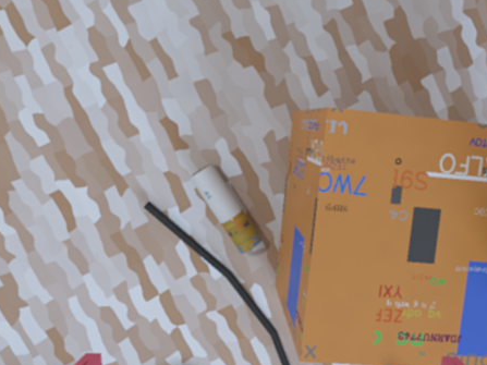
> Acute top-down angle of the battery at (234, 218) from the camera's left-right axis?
57 deg.
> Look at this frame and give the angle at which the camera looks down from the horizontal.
83 deg.
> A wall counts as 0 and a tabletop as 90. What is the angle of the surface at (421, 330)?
90 deg.
